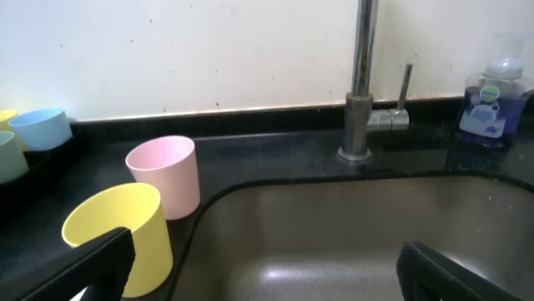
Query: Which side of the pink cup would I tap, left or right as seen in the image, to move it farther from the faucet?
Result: Right.
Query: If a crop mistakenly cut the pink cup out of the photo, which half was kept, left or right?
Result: Right.
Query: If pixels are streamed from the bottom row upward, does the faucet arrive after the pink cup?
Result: Yes.
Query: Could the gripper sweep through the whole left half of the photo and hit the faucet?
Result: No.
